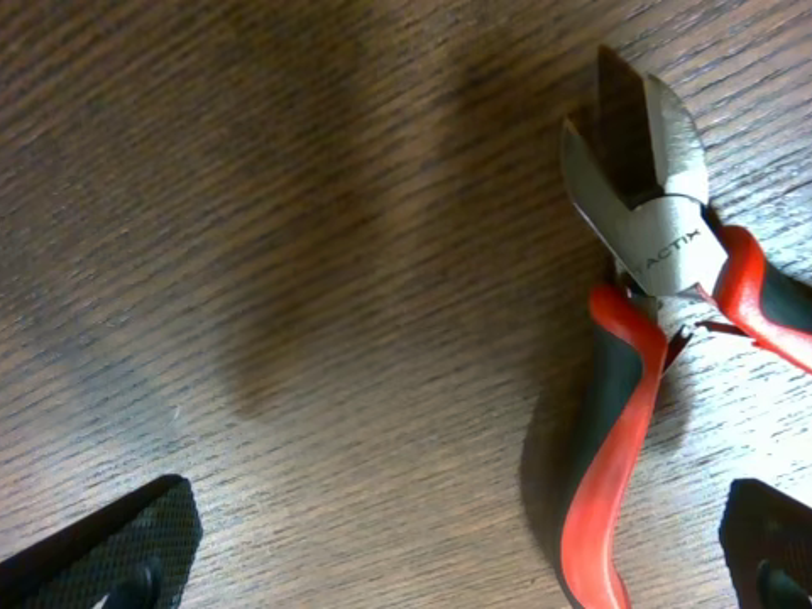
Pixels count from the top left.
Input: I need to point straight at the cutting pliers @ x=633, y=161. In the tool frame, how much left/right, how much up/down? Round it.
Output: 3 centimeters to the right, 6 centimeters up
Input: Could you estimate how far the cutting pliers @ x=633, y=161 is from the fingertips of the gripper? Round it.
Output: 6 centimeters
